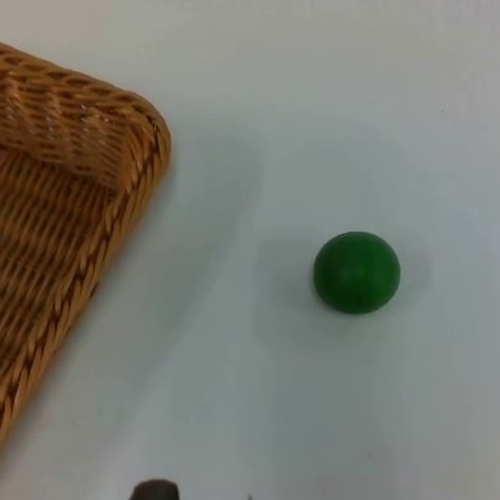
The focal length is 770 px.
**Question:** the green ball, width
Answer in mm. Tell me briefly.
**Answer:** The green ball: about 44 mm.

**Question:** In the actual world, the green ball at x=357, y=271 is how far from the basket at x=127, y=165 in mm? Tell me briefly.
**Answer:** Close to 129 mm.

